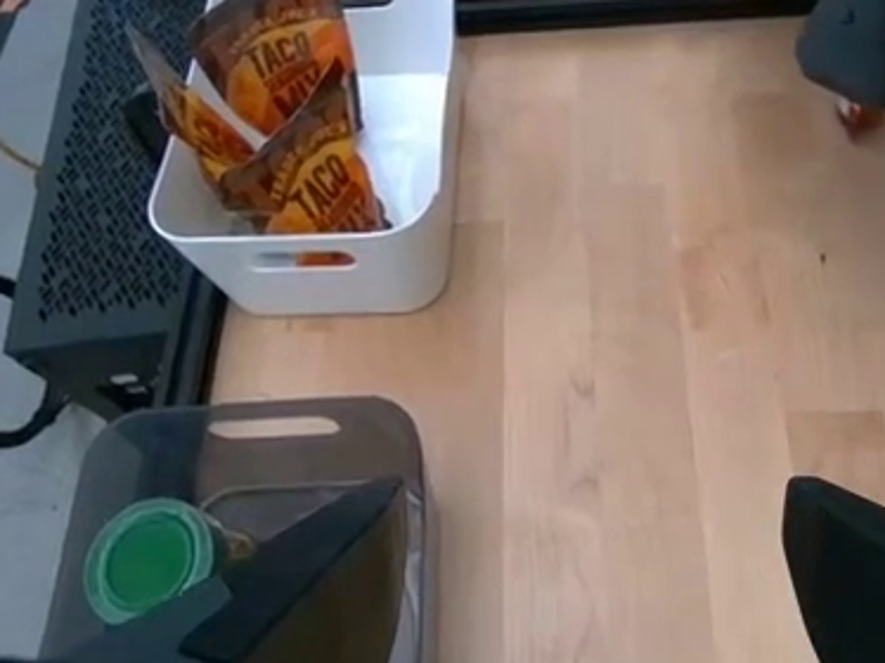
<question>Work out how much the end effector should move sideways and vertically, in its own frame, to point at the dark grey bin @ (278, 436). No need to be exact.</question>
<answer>12 cm to the left / 8 cm down</answer>
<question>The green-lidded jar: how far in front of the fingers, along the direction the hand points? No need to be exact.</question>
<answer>around 12 cm</answer>
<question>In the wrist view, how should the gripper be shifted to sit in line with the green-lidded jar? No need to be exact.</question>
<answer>14 cm to the left / 9 cm down</answer>
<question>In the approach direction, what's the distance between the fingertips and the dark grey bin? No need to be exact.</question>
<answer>around 21 cm</answer>
